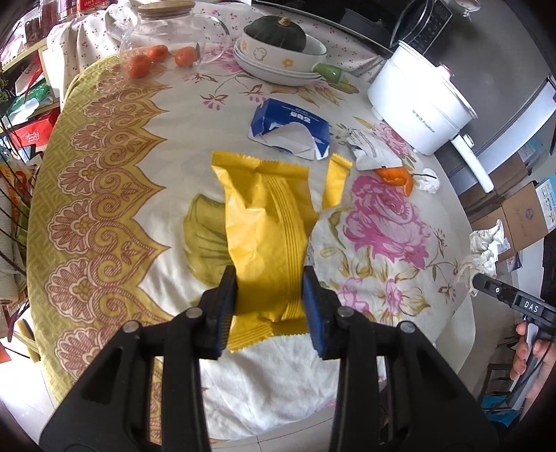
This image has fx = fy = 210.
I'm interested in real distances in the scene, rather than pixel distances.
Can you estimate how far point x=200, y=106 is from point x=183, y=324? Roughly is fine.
0.26 m
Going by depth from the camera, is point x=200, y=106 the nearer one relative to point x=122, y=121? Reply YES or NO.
NO
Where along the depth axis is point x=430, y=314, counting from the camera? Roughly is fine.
0.21 m or so.
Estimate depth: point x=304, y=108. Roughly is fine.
It's roughly 0.30 m from the lens.
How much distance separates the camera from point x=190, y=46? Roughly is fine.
Somewhere near 0.25 m.
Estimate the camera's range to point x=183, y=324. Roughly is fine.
Approximately 0.07 m.
